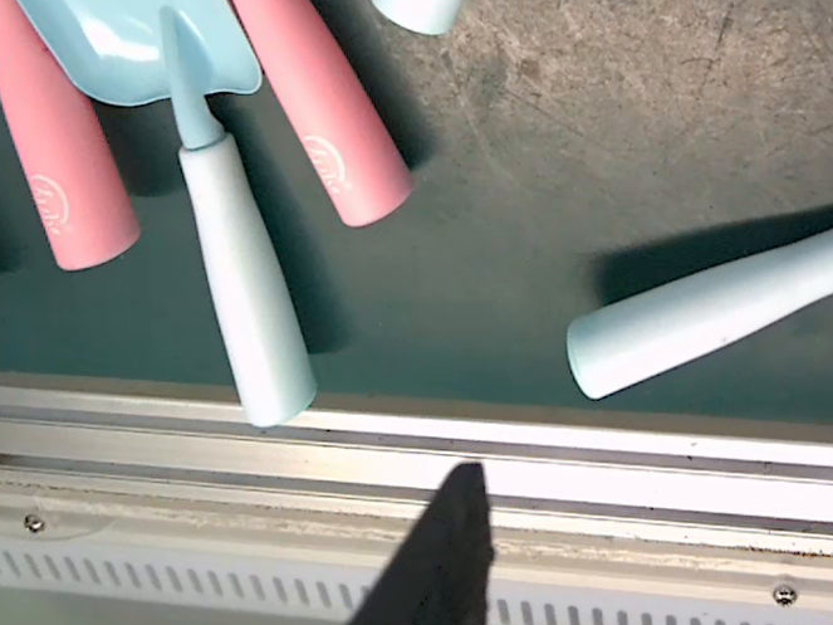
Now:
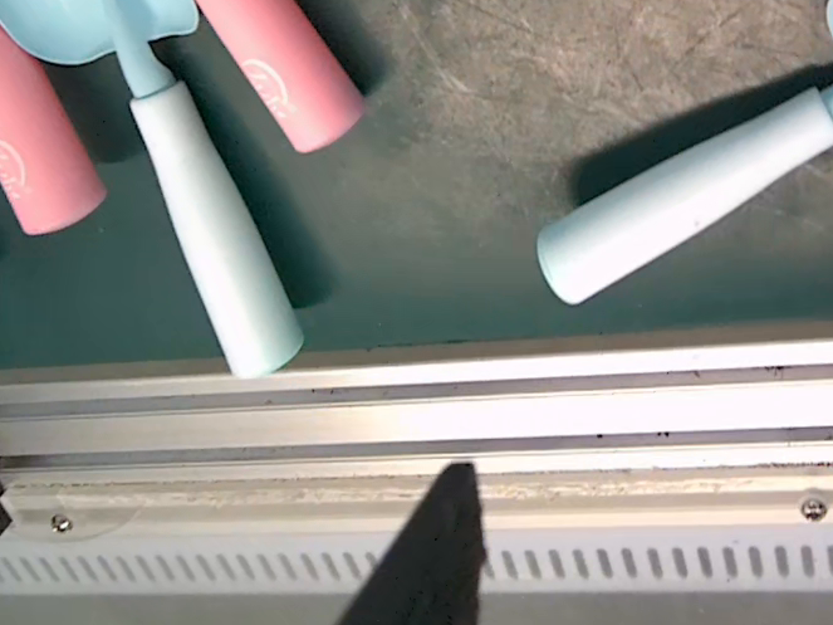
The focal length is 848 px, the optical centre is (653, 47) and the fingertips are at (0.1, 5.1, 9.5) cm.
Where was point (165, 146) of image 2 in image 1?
[208, 196]
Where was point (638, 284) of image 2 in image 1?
[655, 381]
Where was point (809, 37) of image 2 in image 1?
out of view
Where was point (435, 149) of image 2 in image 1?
[471, 226]
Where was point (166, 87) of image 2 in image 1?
[216, 140]
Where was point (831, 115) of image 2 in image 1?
out of view
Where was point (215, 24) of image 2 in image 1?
[279, 94]
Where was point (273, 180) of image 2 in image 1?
[304, 233]
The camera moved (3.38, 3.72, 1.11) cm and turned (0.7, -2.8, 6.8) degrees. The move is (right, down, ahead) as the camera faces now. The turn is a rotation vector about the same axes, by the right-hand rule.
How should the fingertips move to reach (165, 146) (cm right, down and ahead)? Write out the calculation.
Same point in image 1: (208, 196)
Lens distortion: small
With the camera's turn undone = (208, 196) rotated by (-0.7, 2.8, -6.8) degrees = (279, 251)
Disparity in x = 279 - 165 = 114 px
Pixels from centre = 279 - 653 = -374 px
Depth = (focal length × move right - pixels from centre × move ahead) / disparity = (848 × 3.38 - (-374) × 1.11) / 114 = (2866.24 - (-415.14)) / 114 = 3281.38 / 114 = 28.8 cm
Right of the camera ≈ -16.6 cm
Down from the camera ≈ 3.2 cm
From the fingertips = (right, down, depth) - fingertips = (-16.6, 3.2, 28.8) - (0.1, 5.1, 9.5) = (-16.7, -1.9, 19.3) cm
Would closing now pinch that exact spot? no
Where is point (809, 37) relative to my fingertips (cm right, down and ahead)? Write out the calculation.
Same point in image 1: out of view, so can't triangulate
Depth by eye ≈ 26.3 cm
Right of the camera = (x - centre x) × depth / focal length = (809 - 653) × 26.3 / 848 = 4.8 cm
Down from the camera = (y - centre y) × depth / focal length = (37 - 47) × 26.3 / 848 = -0.3 cm
From the fingertips = (right, down, depth) - fingertips = (4.8, -0.3, 26.3) - (0.1, 5.1, 9.5) = (4.7, -5.4, 16.8) cm
Would closing now pinch that exact spot? no
